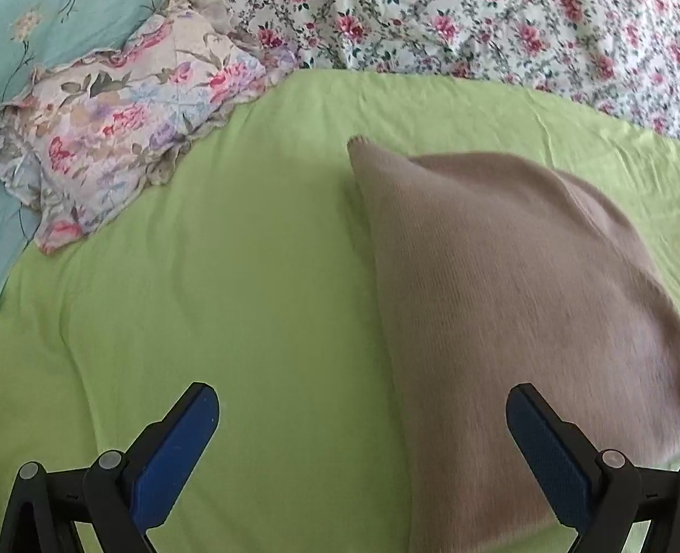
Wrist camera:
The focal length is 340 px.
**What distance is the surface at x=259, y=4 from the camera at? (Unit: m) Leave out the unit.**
0.423

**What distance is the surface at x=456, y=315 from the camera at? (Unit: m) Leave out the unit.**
0.168

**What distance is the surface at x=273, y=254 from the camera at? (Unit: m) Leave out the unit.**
0.281

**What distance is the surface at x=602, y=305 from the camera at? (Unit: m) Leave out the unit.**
0.174

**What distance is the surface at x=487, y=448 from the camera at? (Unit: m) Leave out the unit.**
0.136

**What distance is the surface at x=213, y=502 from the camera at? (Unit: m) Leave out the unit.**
0.159

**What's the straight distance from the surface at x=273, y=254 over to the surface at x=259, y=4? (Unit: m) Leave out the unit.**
0.454

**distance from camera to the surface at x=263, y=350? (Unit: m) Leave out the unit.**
0.226

